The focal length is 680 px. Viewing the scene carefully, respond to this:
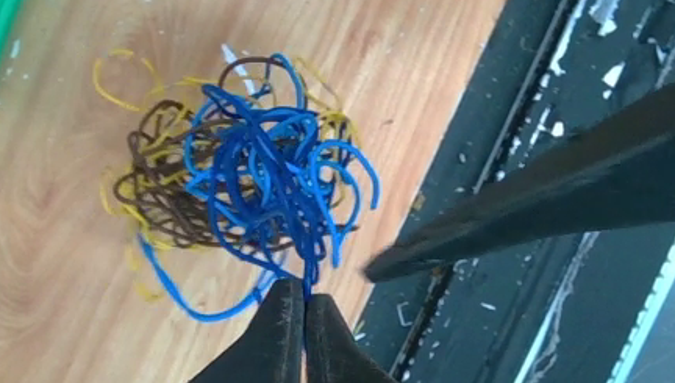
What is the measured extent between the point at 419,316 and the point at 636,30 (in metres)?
0.20

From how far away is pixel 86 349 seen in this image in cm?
33.3

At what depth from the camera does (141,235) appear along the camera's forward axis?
1.094 ft

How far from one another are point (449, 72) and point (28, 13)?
21.1 cm

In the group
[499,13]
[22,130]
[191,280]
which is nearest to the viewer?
[22,130]

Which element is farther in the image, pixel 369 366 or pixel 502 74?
pixel 502 74

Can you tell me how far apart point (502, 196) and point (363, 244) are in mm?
243

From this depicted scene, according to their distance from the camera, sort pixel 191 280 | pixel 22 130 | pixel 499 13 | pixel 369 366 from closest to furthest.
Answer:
1. pixel 369 366
2. pixel 22 130
3. pixel 191 280
4. pixel 499 13

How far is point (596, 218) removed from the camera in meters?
0.11

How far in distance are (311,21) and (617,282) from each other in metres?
0.23

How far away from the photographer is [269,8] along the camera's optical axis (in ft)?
1.11

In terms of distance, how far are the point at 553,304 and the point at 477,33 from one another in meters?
0.16

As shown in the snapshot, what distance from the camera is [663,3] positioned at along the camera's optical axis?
387mm

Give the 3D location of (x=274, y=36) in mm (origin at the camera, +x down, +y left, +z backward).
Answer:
(-77, 32, -340)

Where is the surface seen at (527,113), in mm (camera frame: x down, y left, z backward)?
(-43, -103, -376)

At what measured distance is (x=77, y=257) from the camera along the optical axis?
1.076 feet

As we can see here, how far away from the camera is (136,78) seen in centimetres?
32.7

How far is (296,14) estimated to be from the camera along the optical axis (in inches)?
13.43

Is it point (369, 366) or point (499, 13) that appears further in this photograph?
point (499, 13)

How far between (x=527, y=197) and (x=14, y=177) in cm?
27.8

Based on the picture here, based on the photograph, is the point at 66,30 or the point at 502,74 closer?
the point at 66,30

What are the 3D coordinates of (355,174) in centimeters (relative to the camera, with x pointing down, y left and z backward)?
(-0.9, -0.9, -35.5)

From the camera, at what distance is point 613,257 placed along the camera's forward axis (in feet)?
1.28
